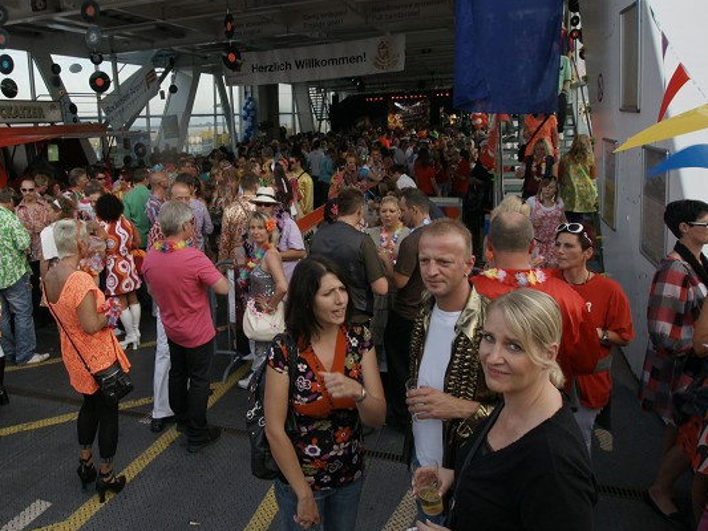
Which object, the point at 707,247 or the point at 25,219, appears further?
the point at 25,219

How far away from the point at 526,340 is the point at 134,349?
594cm

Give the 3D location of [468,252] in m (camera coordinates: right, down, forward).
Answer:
(0.44, -0.04, 2.47)

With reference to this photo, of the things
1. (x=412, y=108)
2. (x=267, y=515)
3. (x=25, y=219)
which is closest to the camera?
(x=267, y=515)

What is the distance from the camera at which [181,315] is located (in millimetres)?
4296

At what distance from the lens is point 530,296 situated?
1698 mm

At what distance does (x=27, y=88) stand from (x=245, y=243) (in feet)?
50.1

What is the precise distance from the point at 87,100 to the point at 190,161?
10022 millimetres

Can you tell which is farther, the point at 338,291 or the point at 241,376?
the point at 241,376

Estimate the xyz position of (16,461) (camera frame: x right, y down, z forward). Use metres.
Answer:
(-2.54, 1.47, 4.29)

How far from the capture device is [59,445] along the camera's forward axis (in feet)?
14.8

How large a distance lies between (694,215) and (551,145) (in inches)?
319

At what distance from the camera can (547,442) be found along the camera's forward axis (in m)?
1.50

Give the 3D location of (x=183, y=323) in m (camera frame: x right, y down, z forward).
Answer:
(-1.23, 0.42, 4.30)

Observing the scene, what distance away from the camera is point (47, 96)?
1762 centimetres

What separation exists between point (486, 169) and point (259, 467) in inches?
403

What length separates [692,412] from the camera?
338cm

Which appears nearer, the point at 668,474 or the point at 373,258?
the point at 668,474

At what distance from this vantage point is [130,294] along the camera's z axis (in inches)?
270

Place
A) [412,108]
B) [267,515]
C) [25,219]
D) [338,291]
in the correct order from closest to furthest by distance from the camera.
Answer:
[338,291]
[267,515]
[25,219]
[412,108]

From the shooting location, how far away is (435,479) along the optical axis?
6.40ft

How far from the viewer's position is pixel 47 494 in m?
3.87

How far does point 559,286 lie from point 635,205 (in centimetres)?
354
